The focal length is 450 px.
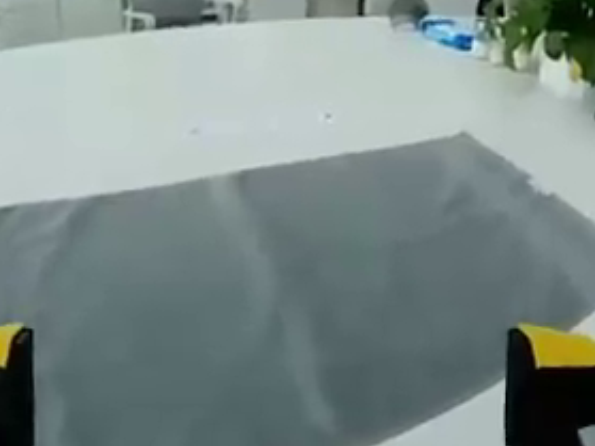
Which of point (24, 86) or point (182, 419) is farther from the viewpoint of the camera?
point (24, 86)

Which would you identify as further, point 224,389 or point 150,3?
point 150,3

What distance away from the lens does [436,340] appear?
34.8 centimetres

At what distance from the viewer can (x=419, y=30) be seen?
1105 mm

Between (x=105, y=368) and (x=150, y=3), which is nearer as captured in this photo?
(x=105, y=368)

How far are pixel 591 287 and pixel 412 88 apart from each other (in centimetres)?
50.4

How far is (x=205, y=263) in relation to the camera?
1.354 ft

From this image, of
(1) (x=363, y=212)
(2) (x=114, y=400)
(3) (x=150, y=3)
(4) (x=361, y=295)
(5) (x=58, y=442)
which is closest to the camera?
(5) (x=58, y=442)

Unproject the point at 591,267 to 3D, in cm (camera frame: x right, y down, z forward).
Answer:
(30.9, 6.3, 40.6)

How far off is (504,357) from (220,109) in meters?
0.525

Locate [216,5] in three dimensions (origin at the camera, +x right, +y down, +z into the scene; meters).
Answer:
(-0.471, -1.231, 2.347)

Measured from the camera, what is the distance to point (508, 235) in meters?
0.450

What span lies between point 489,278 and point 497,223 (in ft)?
0.303

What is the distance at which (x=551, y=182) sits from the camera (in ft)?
1.756

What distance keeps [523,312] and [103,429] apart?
34.9 cm

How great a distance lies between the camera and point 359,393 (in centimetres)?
31.1

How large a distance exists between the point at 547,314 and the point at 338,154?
0.327 metres

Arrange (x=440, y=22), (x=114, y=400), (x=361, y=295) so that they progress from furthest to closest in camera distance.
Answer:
(x=440, y=22)
(x=361, y=295)
(x=114, y=400)

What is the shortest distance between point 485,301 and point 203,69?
0.663 metres

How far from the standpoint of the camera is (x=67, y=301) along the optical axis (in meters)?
0.358

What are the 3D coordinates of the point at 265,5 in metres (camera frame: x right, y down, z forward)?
(-0.203, -1.356, 2.604)

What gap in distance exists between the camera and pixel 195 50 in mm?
900

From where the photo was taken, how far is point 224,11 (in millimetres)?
2368
